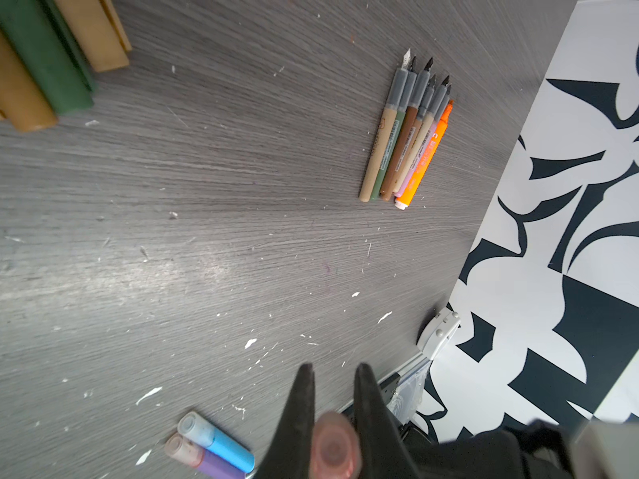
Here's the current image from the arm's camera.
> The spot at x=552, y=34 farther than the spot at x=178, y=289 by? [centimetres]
Approx. 23.7 cm.
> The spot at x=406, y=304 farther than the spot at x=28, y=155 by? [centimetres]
Approx. 33.7 cm.
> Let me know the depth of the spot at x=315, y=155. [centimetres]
Approx. 20.7 cm.
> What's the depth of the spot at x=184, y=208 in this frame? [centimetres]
Approx. 16.2 cm.
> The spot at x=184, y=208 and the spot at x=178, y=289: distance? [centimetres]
Approx. 5.3 cm.
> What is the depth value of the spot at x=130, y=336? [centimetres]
Approx. 17.4 cm.
